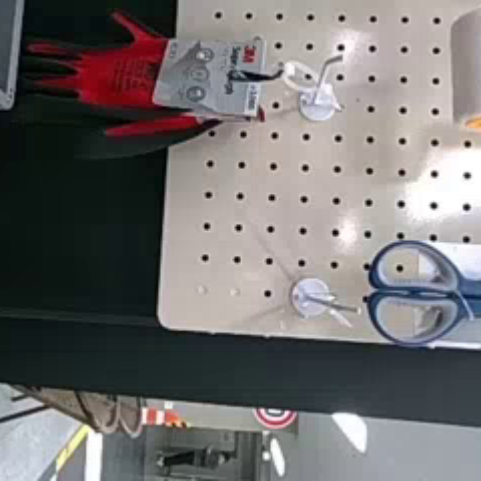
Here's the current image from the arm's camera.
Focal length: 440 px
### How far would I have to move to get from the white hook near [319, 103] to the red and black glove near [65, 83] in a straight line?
~22.5 centimetres

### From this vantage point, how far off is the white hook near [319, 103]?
~39.6 centimetres

